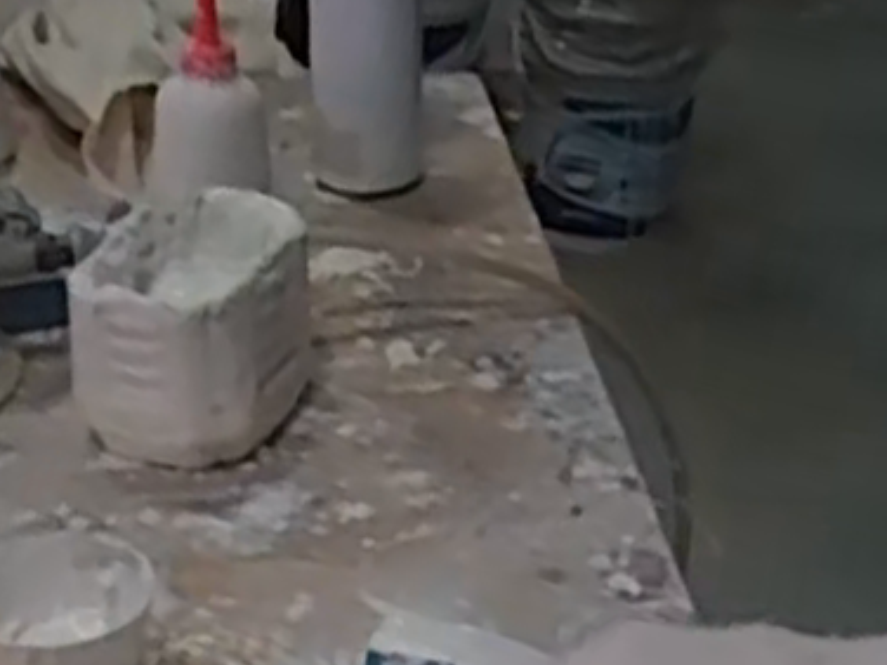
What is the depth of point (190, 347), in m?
0.694
